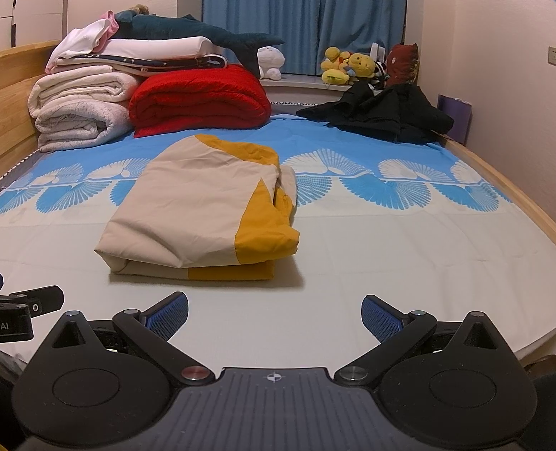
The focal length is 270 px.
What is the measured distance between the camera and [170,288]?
36.0 cm

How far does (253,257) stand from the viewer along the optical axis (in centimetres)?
34.5

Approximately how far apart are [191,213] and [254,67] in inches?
38.62

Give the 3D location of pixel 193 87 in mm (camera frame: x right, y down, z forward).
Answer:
(-313, -521, 878)

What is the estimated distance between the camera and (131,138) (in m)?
0.970

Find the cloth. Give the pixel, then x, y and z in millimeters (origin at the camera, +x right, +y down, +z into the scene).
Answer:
[196,207], at (-128, -29, 408)

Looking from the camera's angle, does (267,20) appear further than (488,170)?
Yes

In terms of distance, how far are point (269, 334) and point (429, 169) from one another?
77.9 cm

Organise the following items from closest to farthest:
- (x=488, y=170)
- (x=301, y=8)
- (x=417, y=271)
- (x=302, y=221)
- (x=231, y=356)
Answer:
(x=231, y=356)
(x=417, y=271)
(x=302, y=221)
(x=488, y=170)
(x=301, y=8)

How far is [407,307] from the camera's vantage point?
34.6 centimetres

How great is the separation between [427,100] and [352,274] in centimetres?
99.0

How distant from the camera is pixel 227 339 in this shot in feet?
0.981

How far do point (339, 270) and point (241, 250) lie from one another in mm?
160

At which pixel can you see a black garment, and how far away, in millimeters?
(380,113), 1035 millimeters

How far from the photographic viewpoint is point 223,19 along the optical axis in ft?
5.322

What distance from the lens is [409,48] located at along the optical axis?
47.70 inches

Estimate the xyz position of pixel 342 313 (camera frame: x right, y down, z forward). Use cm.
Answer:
(8.5, 11.6, 33.4)

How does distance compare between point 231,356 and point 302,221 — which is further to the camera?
point 302,221

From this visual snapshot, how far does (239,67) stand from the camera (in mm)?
1044
